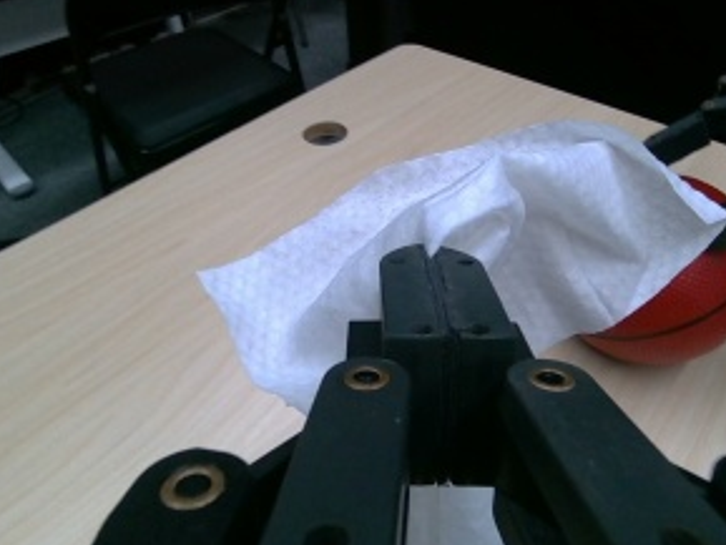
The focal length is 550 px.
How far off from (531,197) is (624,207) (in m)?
0.025

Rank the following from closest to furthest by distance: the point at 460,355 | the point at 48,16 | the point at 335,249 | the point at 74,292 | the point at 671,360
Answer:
the point at 460,355
the point at 335,249
the point at 671,360
the point at 74,292
the point at 48,16

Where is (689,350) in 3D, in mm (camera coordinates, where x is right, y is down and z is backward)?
(192, 46, -312)

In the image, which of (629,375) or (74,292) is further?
(74,292)

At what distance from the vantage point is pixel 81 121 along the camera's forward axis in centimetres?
190.8

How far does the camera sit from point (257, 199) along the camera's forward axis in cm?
52.8

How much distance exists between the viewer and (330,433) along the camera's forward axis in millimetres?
62

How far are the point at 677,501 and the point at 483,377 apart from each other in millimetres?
33

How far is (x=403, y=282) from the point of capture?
9.5cm

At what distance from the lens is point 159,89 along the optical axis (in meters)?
1.140

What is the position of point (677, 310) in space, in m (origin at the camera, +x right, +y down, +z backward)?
(0.174, 0.021, -0.295)

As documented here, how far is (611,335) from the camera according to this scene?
32.0 centimetres

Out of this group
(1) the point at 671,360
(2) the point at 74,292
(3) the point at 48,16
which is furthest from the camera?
(3) the point at 48,16

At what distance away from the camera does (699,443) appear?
0.331 metres

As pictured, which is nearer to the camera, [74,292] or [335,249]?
[335,249]

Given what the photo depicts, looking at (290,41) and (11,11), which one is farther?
(11,11)

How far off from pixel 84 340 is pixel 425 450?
39.8cm

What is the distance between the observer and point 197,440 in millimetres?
352

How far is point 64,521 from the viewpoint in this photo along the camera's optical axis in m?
0.321

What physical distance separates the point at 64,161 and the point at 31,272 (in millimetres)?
1469

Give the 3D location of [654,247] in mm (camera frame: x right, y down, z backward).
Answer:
(75, -6, -137)

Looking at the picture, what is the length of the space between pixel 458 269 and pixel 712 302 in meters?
0.258

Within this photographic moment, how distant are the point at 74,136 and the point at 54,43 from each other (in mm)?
514
